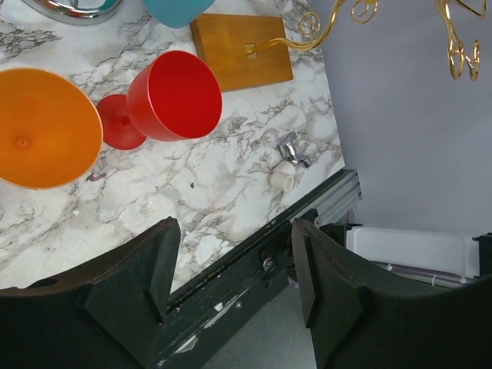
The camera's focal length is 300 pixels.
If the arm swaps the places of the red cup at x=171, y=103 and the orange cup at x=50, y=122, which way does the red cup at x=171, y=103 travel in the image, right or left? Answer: Left.
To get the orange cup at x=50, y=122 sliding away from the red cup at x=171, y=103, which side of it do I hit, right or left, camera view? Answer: Right.
